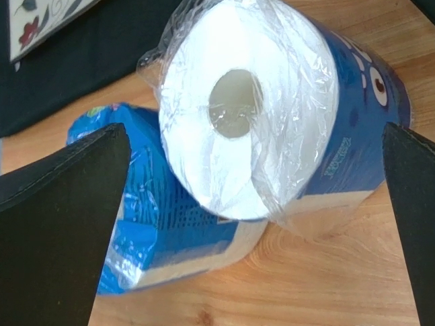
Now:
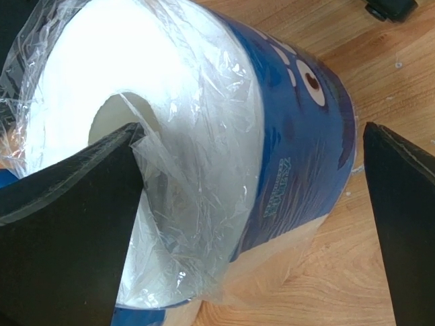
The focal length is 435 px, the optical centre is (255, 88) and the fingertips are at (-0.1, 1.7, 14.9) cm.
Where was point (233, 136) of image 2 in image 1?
[314, 114]
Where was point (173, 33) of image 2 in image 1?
[284, 40]
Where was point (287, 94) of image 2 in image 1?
[357, 92]
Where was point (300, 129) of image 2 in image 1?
[362, 120]
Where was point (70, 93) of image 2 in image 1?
[202, 61]
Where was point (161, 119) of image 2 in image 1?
[266, 93]
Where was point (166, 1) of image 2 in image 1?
[282, 10]
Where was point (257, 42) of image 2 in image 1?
[343, 51]
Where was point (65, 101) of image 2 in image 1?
[198, 67]
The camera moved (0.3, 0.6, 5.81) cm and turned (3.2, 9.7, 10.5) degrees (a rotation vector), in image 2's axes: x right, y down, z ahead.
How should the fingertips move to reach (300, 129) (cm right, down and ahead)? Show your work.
In image 1: (362, 120)
Lens distortion: small
With the camera's turn undone = (362, 120) rotated by (-3.2, -9.7, -10.5) degrees = (293, 130)
Shift in x = 293 - 300 = -7 px, too small to triangulate
Depth by eye ≈ 14.4 cm
Right of the camera = (x - centre x) * depth / focal length = (300 - 255) * 14.4 / 435 = 1.5 cm
Down from the camera = (y - centre y) * depth / focal length = (129 - 88) * 14.4 / 435 = 1.4 cm
Offset = (right, down, depth) - fingertips = (1.5, 1.4, 14.4) - (-0.1, 1.7, 14.9) = (1.6, -0.3, -0.5) cm
Between the fingers? yes
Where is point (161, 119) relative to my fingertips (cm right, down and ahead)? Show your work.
In image 1: (266, 93)
Lens distortion: small
With the camera's turn undone = (266, 93) rotated by (-3.2, -9.7, -10.5) degrees = (195, 122)
Shift in x = 195 - 161 = 34 px
Pixels from centre = 195 - 255 = -60 px
Depth = (focal length * move right - pixels from centre * move ahead) / shift = (435 * 0.3 - (-60) * 5.81) / 34 = (130.5 - (-348.6)) / 34 = 479.1 / 34 = 14.1 cm
Right of the camera = (x - centre x) * depth / focal length = (161 - 255) * 14.1 / 435 = -3.0 cm
Down from the camera = (y - centre y) * depth / focal length = (119 - 88) * 14.1 / 435 = 1.0 cm
Offset = (right, down, depth) - fingertips = (-3.0, 1.0, 14.1) - (-0.1, 1.7, 14.9) = (-2.9, -0.7, -0.8) cm
Between the fingers? maybe
